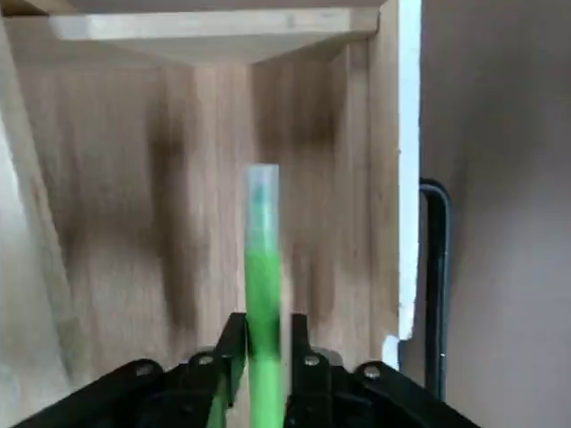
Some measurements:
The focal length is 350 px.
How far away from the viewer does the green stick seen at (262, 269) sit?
13.9 centimeters

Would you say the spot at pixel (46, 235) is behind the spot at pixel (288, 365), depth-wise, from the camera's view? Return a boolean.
false

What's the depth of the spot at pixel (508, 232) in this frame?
34.6 centimeters

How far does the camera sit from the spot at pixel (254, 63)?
18.6 centimeters

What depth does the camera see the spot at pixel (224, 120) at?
19.3 centimeters

